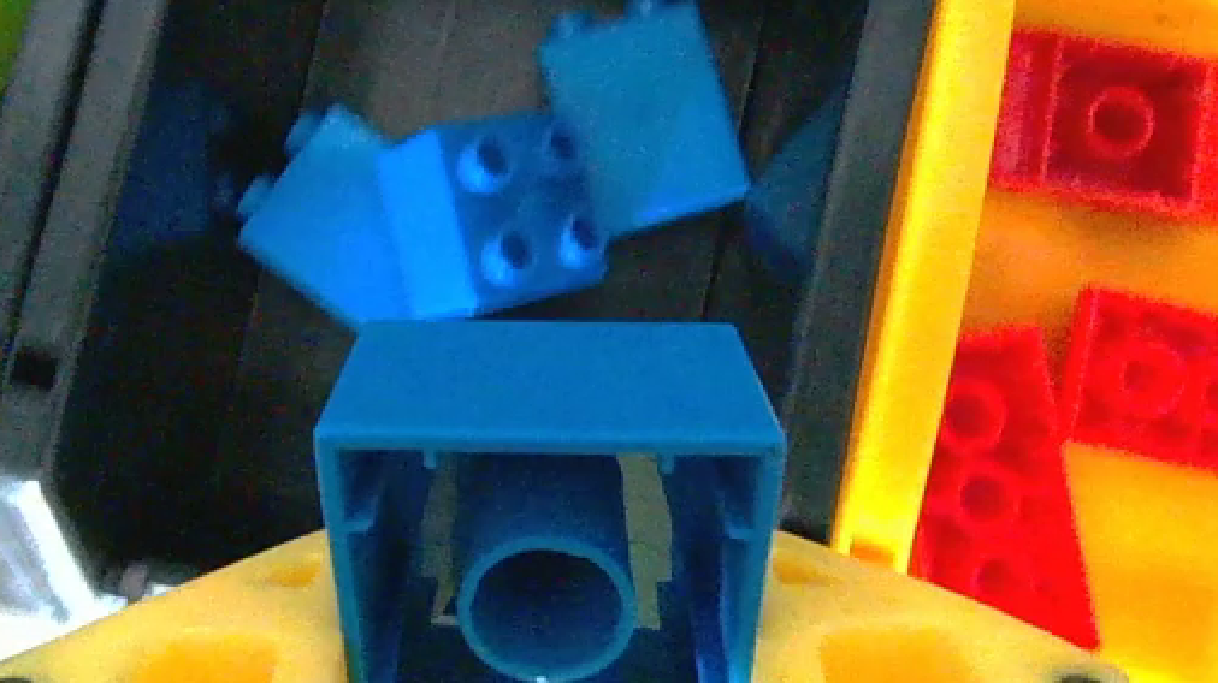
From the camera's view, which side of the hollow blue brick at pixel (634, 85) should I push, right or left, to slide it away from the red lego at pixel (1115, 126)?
right

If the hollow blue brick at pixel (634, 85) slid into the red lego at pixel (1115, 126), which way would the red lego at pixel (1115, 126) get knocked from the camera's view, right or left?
right

